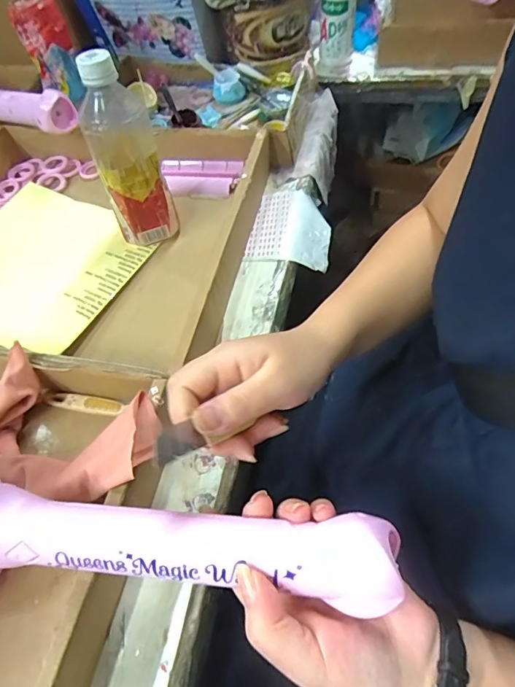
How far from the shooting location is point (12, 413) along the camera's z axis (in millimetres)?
389

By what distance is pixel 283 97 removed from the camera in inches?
25.07

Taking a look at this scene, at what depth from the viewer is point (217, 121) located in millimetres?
626

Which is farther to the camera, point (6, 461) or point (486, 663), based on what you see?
point (6, 461)

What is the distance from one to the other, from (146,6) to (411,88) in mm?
389

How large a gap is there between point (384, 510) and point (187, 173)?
0.45 meters

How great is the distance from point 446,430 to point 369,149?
778 millimetres

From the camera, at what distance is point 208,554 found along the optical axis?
0.25 metres

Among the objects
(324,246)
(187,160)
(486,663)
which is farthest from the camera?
(187,160)

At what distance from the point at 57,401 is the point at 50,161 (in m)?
0.38

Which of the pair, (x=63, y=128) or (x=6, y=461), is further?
(x=63, y=128)

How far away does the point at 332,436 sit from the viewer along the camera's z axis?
43.6 cm

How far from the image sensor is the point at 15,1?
1.769 ft

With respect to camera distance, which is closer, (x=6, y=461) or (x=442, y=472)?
(x=442, y=472)

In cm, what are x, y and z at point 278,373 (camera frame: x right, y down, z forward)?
(1.2, 1.7, 26.7)

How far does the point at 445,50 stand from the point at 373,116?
29.9 centimetres

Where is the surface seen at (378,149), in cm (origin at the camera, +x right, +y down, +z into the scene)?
(25.7, -41.2, 97.0)

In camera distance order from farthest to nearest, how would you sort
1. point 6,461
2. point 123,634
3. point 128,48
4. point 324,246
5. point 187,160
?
1. point 128,48
2. point 187,160
3. point 324,246
4. point 6,461
5. point 123,634

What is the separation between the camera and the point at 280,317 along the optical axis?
470mm

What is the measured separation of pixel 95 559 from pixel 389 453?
239mm

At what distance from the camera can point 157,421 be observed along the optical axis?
343 mm

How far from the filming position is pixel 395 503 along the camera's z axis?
363mm

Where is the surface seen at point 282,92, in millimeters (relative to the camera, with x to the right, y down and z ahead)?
(35, -351, 638)
